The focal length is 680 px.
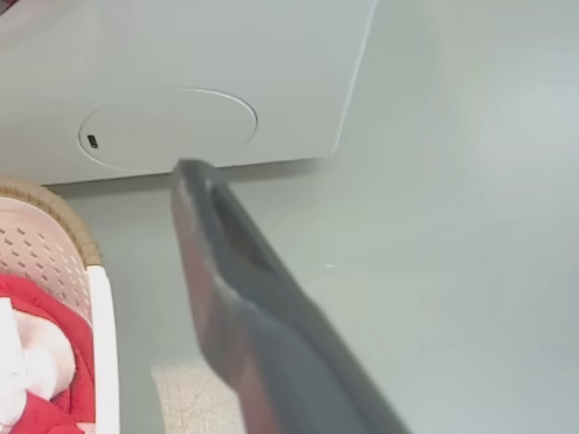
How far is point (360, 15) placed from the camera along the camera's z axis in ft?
1.27

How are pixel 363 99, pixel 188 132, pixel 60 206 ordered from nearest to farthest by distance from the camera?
pixel 60 206
pixel 188 132
pixel 363 99

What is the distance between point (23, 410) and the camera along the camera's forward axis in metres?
0.36

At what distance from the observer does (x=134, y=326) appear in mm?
487

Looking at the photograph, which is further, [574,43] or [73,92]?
[574,43]

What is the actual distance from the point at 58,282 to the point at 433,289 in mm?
248

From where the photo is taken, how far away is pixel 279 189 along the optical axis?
1.735ft

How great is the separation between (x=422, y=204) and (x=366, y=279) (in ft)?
0.23

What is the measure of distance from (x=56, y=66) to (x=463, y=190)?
0.30 m

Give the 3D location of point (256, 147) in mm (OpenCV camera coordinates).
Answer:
(-22, -49, 489)

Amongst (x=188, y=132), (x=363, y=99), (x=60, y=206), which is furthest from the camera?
(x=363, y=99)

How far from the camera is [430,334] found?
0.49 meters

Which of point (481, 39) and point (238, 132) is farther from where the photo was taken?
point (481, 39)

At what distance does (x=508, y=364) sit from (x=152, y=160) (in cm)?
25.6

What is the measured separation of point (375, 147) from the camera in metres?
0.55

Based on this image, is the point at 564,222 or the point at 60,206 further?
the point at 564,222

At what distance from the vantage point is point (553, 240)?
51.9 cm

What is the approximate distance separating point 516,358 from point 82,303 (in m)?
0.27

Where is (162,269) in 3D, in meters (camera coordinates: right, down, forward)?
(-0.092, 0.040, 0.505)

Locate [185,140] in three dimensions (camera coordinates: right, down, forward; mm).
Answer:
(-67, -52, 459)

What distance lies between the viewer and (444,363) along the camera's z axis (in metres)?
0.48

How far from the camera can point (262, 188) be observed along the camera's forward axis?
529 millimetres

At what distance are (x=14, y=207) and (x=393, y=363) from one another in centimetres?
26.1
